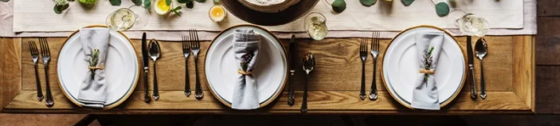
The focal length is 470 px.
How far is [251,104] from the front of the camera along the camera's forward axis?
4.62ft

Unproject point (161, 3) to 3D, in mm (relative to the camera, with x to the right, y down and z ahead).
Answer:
(-370, -185, 1441)

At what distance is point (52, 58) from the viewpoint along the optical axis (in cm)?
146

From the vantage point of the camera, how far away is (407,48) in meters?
1.42

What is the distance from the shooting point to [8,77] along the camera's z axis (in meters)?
1.46

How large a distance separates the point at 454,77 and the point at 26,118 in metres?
1.81

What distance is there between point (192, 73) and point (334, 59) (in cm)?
44

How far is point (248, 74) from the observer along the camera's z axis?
54.6 inches

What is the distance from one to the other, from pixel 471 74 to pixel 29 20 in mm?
1388

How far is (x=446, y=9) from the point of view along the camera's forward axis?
1.42 m

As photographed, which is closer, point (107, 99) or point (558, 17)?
point (107, 99)

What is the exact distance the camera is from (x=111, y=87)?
1446 millimetres

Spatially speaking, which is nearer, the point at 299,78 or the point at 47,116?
the point at 299,78

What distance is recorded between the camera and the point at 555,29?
2012 mm

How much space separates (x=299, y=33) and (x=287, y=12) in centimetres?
25

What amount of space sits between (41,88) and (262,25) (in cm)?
76

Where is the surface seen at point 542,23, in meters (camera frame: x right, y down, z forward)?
(1.12, -0.17, 2.01)

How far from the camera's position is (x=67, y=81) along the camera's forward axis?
4.75ft

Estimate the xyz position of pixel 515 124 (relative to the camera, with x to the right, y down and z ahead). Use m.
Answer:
(1.04, 0.27, 2.08)

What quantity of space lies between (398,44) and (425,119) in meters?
0.34

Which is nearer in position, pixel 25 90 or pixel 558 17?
pixel 25 90
